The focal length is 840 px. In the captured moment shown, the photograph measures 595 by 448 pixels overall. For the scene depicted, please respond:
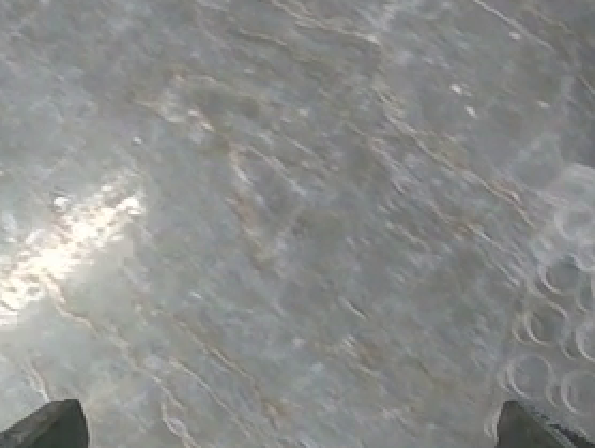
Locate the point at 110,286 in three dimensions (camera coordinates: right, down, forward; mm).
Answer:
(-72, 24, 323)

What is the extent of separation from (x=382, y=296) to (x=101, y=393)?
0.370ft

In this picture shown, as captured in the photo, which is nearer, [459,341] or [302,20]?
[459,341]

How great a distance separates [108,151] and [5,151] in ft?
0.134

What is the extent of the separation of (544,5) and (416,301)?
0.433ft

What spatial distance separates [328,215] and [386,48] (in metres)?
0.072

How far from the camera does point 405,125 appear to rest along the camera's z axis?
0.336 m

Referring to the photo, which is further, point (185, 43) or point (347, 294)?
point (185, 43)

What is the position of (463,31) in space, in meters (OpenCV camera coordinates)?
(0.067, -0.077, 0.345)

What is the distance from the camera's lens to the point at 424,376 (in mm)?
313

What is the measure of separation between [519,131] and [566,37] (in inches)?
1.75

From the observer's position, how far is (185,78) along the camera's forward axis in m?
0.342

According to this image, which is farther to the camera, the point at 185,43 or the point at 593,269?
the point at 185,43

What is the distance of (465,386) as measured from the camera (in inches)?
12.29

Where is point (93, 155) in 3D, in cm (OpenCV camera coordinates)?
(-8.1, -2.6, 33.5)

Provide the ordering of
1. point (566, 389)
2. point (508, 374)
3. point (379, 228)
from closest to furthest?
point (566, 389) < point (508, 374) < point (379, 228)

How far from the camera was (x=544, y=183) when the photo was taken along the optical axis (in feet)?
1.084

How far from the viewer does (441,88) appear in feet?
1.114

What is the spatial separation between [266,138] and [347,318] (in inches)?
3.07

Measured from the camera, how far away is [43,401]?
0.313 metres

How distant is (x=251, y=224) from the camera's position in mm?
328

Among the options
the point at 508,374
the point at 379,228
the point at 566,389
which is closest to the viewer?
the point at 566,389

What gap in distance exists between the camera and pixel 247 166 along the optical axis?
333 mm
